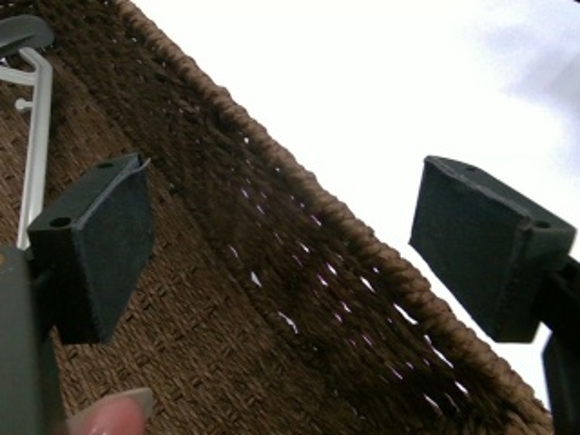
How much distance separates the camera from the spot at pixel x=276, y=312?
The spot at pixel x=276, y=312 sits about 22.2cm away.
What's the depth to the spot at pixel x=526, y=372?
Estimated at 24.4cm.
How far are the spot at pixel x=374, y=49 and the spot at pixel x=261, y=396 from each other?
My estimate is 32.9cm.
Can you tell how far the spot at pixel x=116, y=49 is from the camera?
Estimated at 20.3cm.
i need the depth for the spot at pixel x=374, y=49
Around 38.7cm.
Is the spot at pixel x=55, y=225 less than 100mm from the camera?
yes
